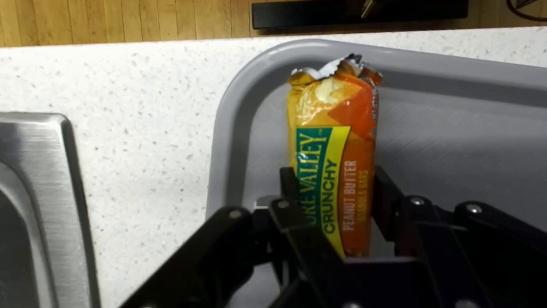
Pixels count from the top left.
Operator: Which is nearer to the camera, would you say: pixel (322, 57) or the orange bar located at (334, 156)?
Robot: I'd say the orange bar located at (334, 156).
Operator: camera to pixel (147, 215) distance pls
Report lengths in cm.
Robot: Close to 22.1 centimeters.
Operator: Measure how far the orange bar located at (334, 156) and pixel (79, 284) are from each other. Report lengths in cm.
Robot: Close to 20.7 centimeters.
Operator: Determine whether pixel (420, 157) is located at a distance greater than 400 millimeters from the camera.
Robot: No.
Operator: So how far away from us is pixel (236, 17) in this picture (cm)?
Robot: Approximately 101.7 centimeters.
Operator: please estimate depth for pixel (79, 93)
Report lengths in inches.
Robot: Pixel (79, 93) sits about 8.3 inches away.
